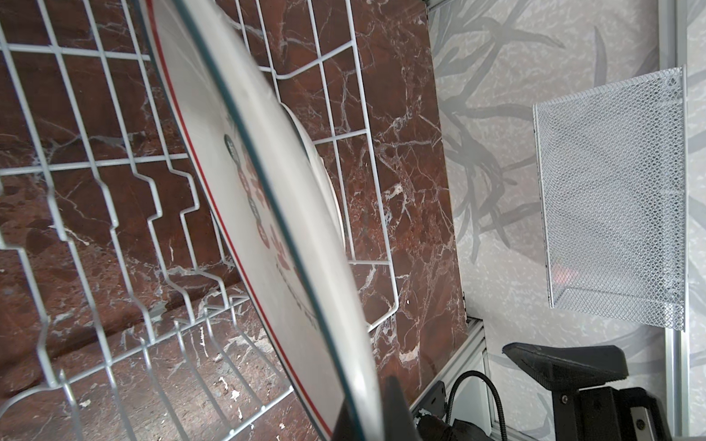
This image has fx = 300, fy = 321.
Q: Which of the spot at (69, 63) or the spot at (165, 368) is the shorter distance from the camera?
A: spot at (69, 63)
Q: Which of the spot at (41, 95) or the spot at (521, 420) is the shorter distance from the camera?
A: spot at (41, 95)
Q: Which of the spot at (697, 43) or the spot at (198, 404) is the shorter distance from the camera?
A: spot at (198, 404)
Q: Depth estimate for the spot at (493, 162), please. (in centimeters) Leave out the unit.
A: 65.5
